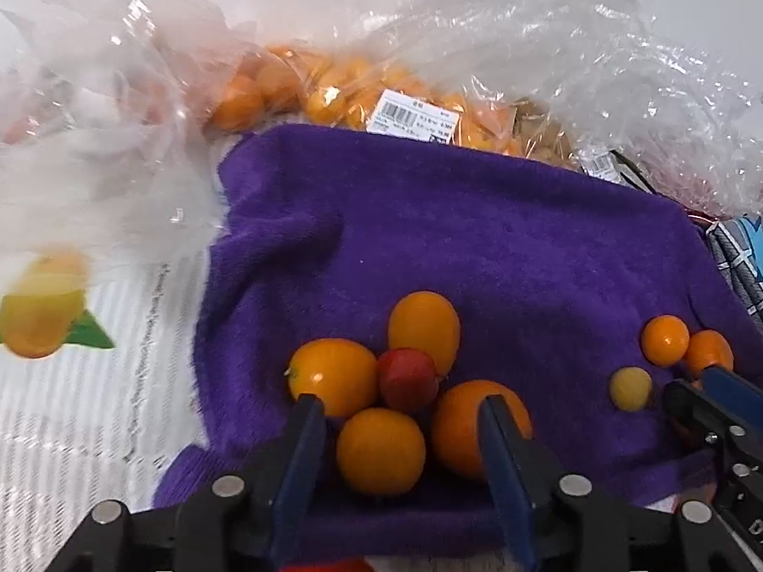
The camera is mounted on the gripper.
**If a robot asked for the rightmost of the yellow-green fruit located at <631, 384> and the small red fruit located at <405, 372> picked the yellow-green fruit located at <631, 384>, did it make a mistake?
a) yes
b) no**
b

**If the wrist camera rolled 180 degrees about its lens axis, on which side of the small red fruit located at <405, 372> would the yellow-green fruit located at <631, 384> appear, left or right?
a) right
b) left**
b

